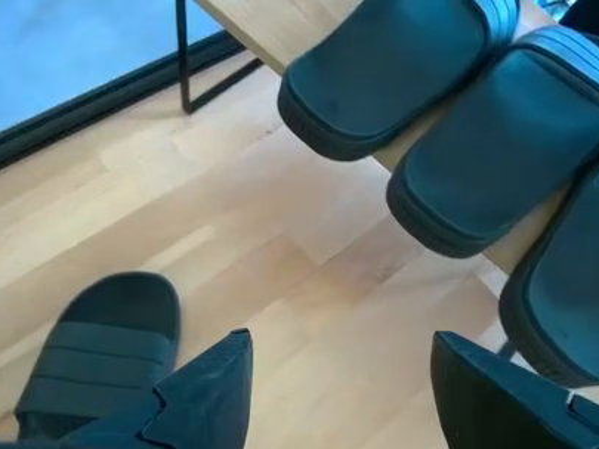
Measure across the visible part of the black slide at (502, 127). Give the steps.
True size ≈ 8.6 cm
Endpoints: (466, 91), (561, 186)
Apparent size = sqrt((561 - 466)^2 + (186 - 91)^2) = 134 px
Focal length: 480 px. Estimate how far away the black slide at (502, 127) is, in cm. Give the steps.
Distance from the camera = focal length * true size / apparent size = 480 * 8.6 / 134 = 30.8 cm
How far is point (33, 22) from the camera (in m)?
1.58
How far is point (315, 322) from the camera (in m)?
0.42
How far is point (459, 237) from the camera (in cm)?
27.2
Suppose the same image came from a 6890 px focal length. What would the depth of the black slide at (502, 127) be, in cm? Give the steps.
Distance from the camera = focal length * true size / apparent size = 6890 * 8.6 / 134 = 442.2 cm
